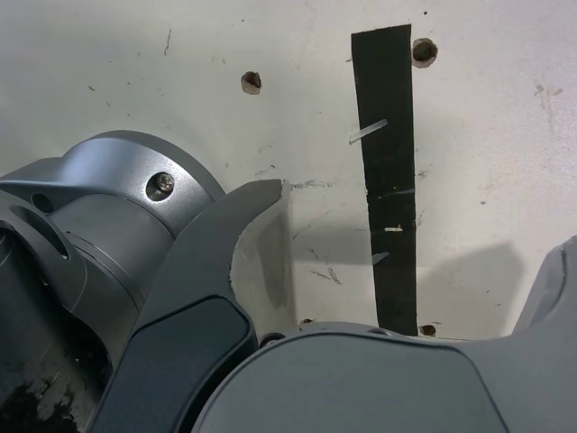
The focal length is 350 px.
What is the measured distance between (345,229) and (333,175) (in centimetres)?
2.8

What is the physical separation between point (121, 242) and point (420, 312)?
14.8cm

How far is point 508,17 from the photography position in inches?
4.36

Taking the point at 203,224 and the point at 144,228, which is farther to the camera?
the point at 144,228

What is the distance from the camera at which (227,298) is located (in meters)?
0.07

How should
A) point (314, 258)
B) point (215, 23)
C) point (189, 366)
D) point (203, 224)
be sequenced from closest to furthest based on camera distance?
point (189, 366) → point (203, 224) → point (215, 23) → point (314, 258)

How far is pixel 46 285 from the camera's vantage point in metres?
0.10

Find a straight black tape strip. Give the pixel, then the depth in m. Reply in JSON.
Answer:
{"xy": [389, 181], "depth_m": 0.149}

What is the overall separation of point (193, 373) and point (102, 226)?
4.25 inches

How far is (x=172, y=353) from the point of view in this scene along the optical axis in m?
0.07

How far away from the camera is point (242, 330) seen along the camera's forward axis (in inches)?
2.62

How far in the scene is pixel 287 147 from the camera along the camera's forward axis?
0.15 m

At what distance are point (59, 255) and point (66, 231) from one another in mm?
35

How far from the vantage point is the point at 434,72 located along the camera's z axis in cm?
12.4

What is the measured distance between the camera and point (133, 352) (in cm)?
6.6

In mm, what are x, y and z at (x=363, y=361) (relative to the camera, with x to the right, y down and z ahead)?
(12, 23, 56)

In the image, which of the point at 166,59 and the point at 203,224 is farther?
the point at 166,59

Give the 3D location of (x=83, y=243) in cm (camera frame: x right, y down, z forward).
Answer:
(-7.9, 1.0, 13.7)
